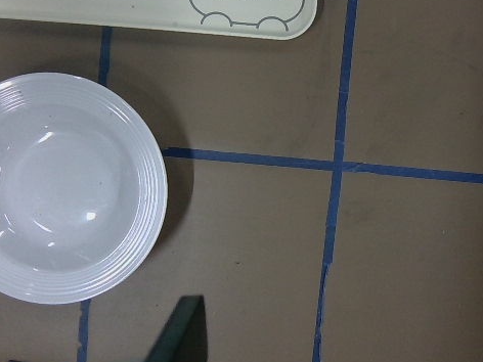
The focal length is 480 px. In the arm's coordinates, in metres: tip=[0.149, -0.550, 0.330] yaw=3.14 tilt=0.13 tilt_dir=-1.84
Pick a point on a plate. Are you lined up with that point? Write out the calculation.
Plate: pixel (66, 187)
Going straight down, the gripper lands at: (314, 193)
Offset right in the image ≈ -0.251 m
Offset up in the image ≈ 0.014 m
Image right, in the arm's axes = (cos(yaw), sin(yaw)) = (cos(3.14), sin(3.14)) = (-1.000, 0.002)
Image up, in the arm's axes = (-sin(yaw), cos(yaw)) = (-0.002, -1.000)
Move = offset right × image right + offset up × image up = -0.251 × (-1.000, 0.002) + 0.014 × (-0.002, -1.000) = (0.251, -0.015) m
Target = tip + move = (0.149, -0.550) + (0.251, -0.015) = (0.400, -0.565) m
Length of the move = √(0.251² + (-0.015)²) = 0.251 m
Lined up (within 0.02 m)? 0.251 ≥ 0.02, so no
